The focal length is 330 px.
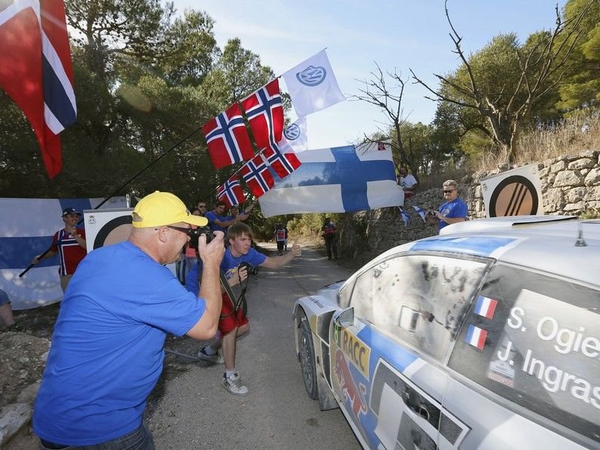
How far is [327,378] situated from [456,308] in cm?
171

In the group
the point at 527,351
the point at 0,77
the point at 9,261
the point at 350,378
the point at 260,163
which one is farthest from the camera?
the point at 260,163

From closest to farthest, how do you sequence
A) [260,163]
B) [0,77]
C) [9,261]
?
[0,77] < [9,261] < [260,163]

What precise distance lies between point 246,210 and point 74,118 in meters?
5.64

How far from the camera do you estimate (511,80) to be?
17885 millimetres

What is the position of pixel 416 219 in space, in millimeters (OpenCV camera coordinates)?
(3837, -185, 11029)

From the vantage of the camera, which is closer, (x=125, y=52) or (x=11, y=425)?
(x=11, y=425)

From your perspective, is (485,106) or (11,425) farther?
(485,106)

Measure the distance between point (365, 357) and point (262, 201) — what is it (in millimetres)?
9615

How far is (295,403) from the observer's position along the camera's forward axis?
3.39 meters

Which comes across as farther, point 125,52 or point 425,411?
point 125,52

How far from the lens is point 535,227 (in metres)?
1.73

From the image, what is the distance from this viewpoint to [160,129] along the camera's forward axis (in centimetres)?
940

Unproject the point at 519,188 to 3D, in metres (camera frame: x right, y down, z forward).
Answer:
(3.43, -0.57, 5.28)

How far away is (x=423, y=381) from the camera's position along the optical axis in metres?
1.56

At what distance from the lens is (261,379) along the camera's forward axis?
12.8 feet

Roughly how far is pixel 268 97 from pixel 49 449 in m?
6.64

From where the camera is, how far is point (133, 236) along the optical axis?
170 cm

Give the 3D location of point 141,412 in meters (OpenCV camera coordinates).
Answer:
(-0.81, 0.96, 1.66)

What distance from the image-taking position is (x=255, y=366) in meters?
4.23

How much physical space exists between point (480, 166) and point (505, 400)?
943cm

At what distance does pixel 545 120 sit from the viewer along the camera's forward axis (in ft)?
66.6

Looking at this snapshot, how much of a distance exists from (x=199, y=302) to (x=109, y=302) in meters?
0.39
